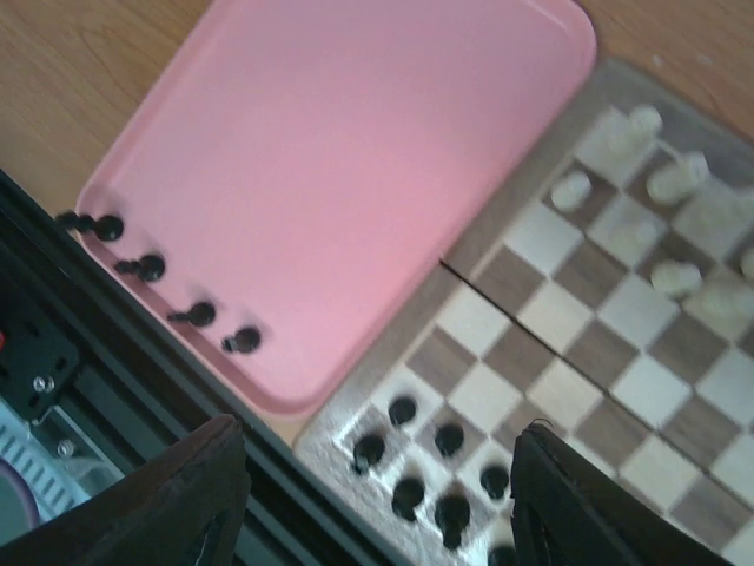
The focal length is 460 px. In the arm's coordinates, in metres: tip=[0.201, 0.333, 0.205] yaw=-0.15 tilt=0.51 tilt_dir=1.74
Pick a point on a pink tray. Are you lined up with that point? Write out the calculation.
Pink tray: pixel (318, 144)
Where the gripper would land: (436, 351)
Gap right in the picture: about -0.076 m
Gap up in the picture: about 0.129 m
Picture right, in the arm's axes = (cos(yaw), sin(yaw)) = (cos(-0.15), sin(-0.15)) = (0.989, -0.149)
Picture up, in the arm's axes = (-sin(yaw), cos(yaw)) = (0.149, 0.989)
Move = gap right * picture right + gap up * picture up = -0.076 * (0.989, -0.149) + 0.129 * (0.149, 0.989) = (-0.056, 0.139) m
Goal = tip + move = (0.201, 0.333) + (-0.056, 0.139) = (0.145, 0.472) m
Length of the move = sqrt((-0.056)^2 + 0.139^2) = 0.150 m
Lined up (within 0.02 m)? 0.150 >= 0.02, so no
